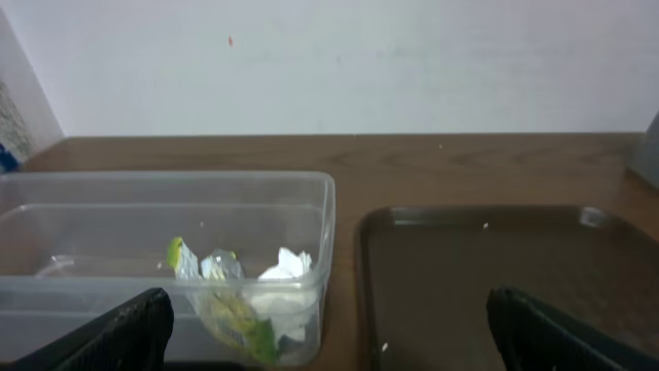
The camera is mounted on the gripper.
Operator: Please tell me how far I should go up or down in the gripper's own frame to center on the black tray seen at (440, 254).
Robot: Down by 14.3 cm.
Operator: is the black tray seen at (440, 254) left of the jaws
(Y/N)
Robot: N
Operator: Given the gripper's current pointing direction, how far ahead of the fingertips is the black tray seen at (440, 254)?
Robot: Roughly 20.9 cm.
